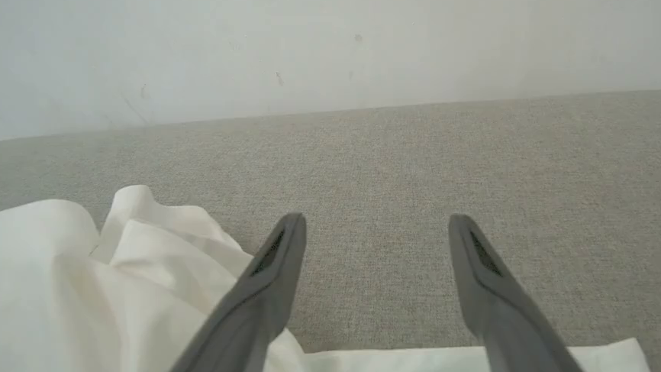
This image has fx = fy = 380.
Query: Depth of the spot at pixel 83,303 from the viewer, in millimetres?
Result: Approximately 144 mm.
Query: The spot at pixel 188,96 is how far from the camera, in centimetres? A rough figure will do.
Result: 61 cm.
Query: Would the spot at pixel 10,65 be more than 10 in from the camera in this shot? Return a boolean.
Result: true
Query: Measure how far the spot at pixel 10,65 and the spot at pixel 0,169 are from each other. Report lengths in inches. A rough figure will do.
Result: About 12 in, straight-line.
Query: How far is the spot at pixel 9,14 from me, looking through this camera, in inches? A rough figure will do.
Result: Maybe 23 in.
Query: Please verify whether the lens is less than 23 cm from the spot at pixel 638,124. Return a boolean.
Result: false
